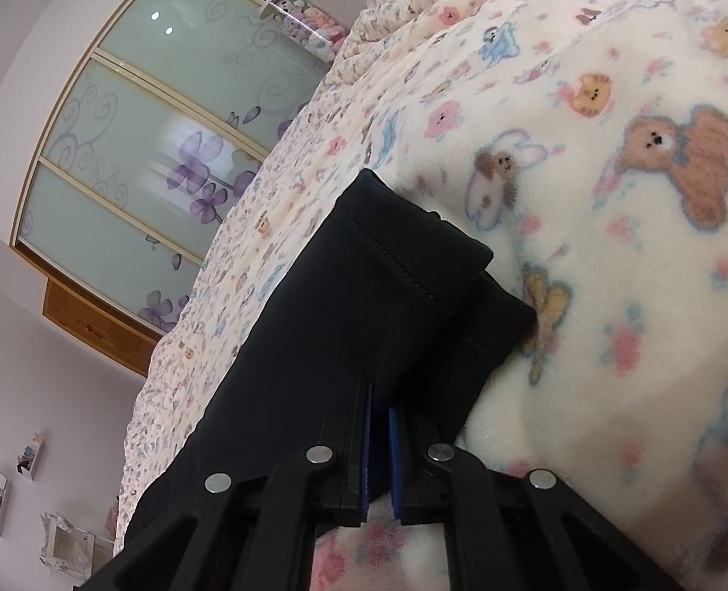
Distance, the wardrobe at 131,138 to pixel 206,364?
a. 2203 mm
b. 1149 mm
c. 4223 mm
a.
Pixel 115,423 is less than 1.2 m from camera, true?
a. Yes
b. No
b.
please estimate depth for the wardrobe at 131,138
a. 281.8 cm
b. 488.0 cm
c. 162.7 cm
c.
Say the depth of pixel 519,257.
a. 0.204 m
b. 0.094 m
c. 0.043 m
b.
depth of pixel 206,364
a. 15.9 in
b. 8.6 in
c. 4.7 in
a.
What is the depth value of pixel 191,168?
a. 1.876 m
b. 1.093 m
a.
